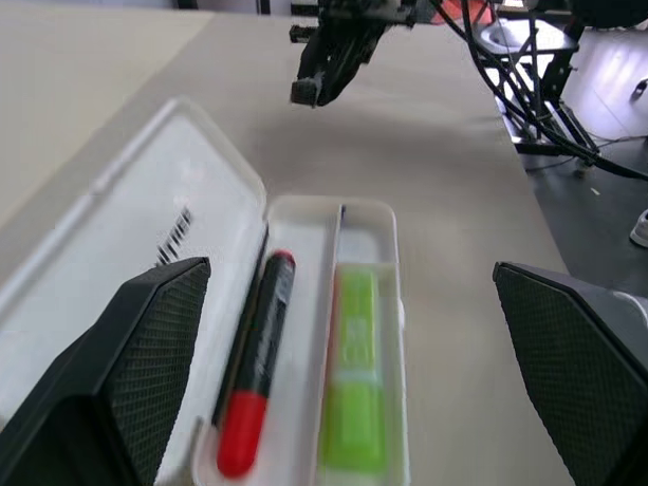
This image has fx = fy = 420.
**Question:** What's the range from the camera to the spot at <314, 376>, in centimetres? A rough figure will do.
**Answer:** It's about 20cm away.

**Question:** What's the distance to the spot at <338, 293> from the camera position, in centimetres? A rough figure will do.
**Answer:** The spot at <338, 293> sits about 23cm away.

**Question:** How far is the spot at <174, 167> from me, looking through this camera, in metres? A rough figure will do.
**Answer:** It's 0.22m away.

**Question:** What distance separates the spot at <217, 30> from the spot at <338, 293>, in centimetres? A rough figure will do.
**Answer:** About 52cm.

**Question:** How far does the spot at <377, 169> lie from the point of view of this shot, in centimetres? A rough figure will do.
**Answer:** The spot at <377, 169> sits about 34cm away.

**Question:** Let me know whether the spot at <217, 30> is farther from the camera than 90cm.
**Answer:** No

